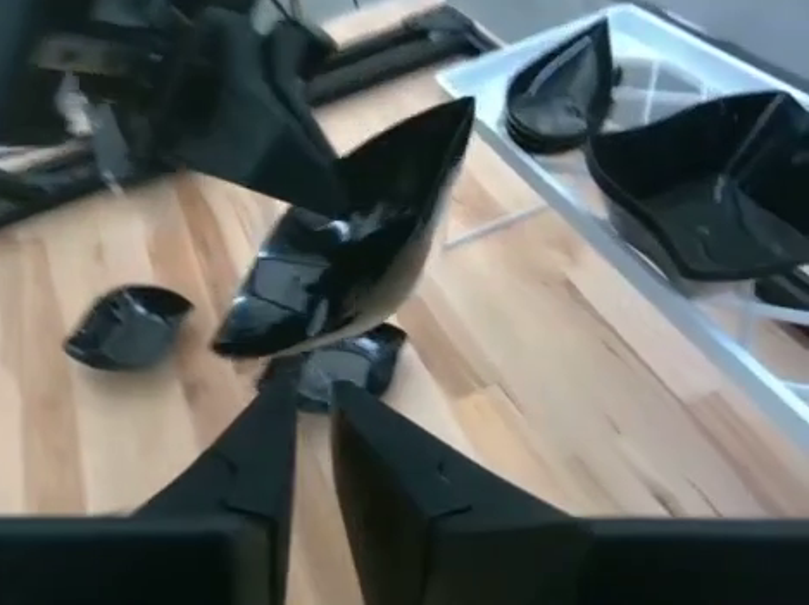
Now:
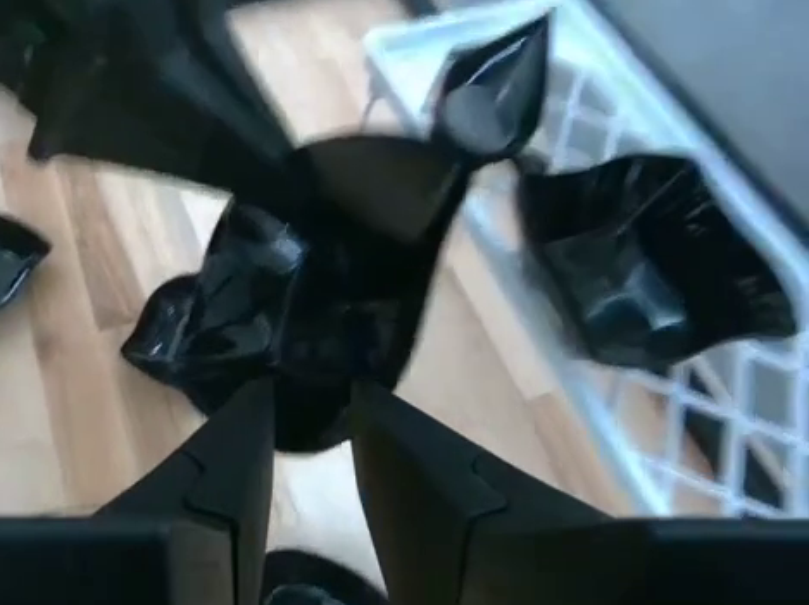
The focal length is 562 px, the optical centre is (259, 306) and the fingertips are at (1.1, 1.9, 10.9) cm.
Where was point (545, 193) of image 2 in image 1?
[613, 148]
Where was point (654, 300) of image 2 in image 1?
[774, 237]
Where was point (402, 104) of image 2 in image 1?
[480, 124]
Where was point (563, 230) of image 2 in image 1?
[650, 185]
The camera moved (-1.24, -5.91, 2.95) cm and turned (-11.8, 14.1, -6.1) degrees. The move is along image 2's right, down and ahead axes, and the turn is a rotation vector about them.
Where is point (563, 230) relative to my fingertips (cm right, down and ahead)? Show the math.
Match in image 1: (650, 185)
Lens distortion: small
With the camera's turn undone = (650, 185) rotated by (11.8, -14.1, 6.1) degrees = (502, 114)
Disparity in y = 114 − 230 = -116 px
Pixels from centre = 114 − 306 = -192 px
Depth = (focal length × move down − pixels from centre × move ahead) ÷ disparity = (562 × (-5.91) − (-192) × 2.95) ÷ (-116) = (-3321.42 − (-566.4)) ÷ (-116) = -2755.02 ÷ (-116) = 23.8 cm
Right of the camera = (x − centre x) × depth ÷ focal length = (563 − 259) × 23.8 ÷ 562 = 12.9 cm
Down from the camera = (y − centre y) × depth ÷ focal length = (230 − 306) × 23.8 ÷ 562 = -3.2 cm
From the fingertips = (right, down, depth) − fingertips = (12.9, -3.2, 23.8) − (1.1, 1.9, 10.9) = (11.8, -5.1, 12.9) cm
Is that point where the fingertips would close? no
